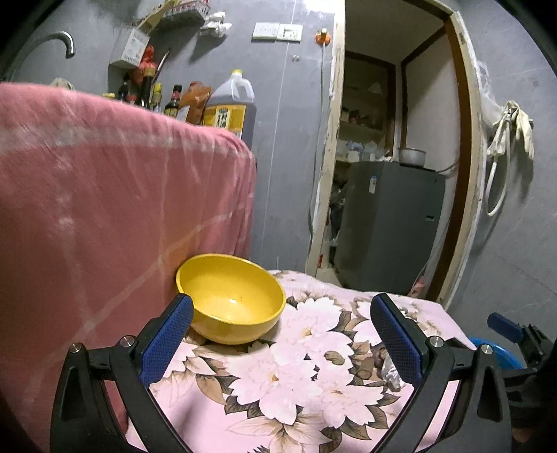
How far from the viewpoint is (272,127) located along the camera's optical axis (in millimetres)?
615

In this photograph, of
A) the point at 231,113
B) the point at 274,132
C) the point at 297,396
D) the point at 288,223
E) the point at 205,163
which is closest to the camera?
the point at 297,396

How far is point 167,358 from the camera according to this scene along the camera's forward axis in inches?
2.86

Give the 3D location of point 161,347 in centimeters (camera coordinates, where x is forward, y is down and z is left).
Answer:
(6.9, 4.6, 4.8)

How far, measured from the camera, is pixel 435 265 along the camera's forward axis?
1030 millimetres

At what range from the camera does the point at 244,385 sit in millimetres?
175

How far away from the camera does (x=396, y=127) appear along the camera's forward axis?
1.605 metres

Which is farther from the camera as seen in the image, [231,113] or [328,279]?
[328,279]

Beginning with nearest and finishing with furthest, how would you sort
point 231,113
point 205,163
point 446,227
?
point 205,163, point 231,113, point 446,227

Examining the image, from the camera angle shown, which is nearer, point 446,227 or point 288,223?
point 288,223

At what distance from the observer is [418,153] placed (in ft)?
3.508

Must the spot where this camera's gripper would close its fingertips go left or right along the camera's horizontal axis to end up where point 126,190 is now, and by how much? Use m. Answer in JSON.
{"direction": "left", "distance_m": 0.099}

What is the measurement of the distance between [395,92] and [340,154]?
912 millimetres

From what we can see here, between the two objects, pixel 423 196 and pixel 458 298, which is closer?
pixel 458 298

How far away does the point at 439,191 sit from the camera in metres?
1.013

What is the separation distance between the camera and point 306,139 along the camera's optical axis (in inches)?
24.68

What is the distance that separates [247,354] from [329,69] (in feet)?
2.628

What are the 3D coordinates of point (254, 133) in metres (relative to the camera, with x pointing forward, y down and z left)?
(0.621, -0.322, 0.080)

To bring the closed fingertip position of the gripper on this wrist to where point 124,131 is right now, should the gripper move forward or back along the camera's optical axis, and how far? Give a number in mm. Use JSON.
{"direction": "back", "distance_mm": 39}

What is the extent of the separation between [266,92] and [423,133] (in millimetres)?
1371

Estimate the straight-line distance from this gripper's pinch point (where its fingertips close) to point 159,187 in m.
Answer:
0.124

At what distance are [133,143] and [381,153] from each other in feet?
6.929

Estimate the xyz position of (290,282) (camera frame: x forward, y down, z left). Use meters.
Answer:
(0.378, 0.085, -0.019)

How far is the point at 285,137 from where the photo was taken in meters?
0.626

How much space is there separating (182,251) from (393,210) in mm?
1093

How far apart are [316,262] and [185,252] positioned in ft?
1.849

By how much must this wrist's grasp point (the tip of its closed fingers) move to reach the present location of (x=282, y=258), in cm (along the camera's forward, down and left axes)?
(60.7, 4.4, -1.0)
